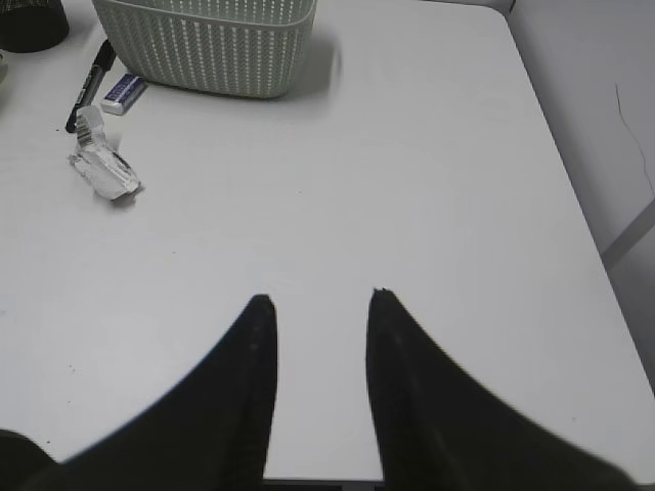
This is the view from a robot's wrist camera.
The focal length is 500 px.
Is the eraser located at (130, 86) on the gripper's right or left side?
left
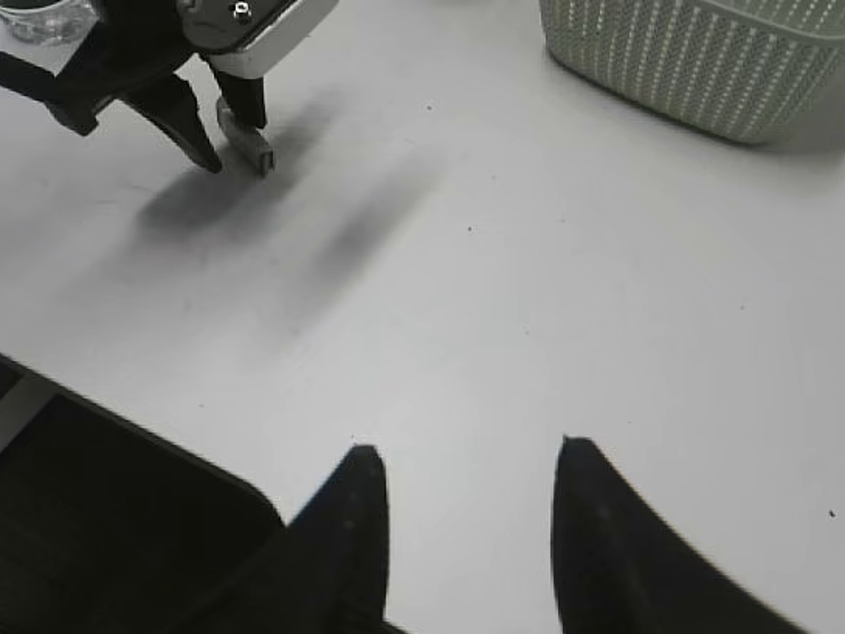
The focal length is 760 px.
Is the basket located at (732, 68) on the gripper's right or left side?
right
